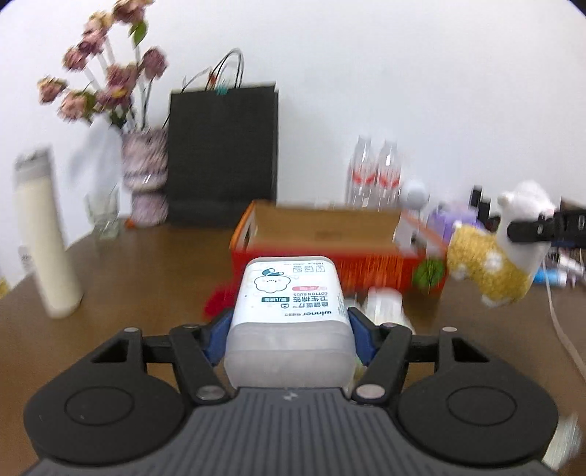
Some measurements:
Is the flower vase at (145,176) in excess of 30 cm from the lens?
yes

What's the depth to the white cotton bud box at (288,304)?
around 12.7 cm

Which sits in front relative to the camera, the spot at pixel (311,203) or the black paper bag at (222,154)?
the black paper bag at (222,154)

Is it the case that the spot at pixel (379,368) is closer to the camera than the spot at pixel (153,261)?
yes

